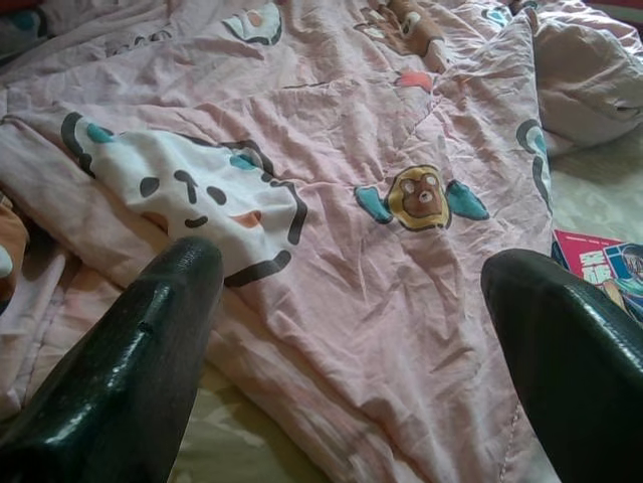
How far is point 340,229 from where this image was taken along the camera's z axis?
0.34m

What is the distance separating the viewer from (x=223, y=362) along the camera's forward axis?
0.27 metres

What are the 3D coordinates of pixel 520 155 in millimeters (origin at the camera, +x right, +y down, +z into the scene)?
(205, -88, 413)

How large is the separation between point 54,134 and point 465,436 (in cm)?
37.1

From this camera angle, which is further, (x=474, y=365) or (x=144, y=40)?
(x=144, y=40)

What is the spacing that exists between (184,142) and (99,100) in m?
0.13

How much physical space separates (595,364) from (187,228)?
0.26 metres

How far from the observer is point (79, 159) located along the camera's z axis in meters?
0.31

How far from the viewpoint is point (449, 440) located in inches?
9.97

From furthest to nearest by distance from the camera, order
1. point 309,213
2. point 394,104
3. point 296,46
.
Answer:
point 296,46
point 394,104
point 309,213

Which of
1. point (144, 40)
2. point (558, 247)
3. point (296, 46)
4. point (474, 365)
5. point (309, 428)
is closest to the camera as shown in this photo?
point (309, 428)

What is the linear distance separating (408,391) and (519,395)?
0.643 ft

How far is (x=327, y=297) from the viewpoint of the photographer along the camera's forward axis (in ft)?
0.99

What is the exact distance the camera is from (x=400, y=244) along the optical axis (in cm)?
34.8

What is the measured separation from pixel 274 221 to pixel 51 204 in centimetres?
16.2

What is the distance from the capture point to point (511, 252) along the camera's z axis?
9.5cm

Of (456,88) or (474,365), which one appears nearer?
(474,365)

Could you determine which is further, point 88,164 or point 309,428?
point 88,164

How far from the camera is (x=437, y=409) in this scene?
0.868 feet

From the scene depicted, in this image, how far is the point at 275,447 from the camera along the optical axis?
25.5 cm

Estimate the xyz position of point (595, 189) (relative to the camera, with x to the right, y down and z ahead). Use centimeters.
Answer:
(33.8, -6.3, 49.2)

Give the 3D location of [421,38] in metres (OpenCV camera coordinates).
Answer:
(0.167, -0.340, 0.673)

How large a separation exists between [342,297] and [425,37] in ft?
1.80
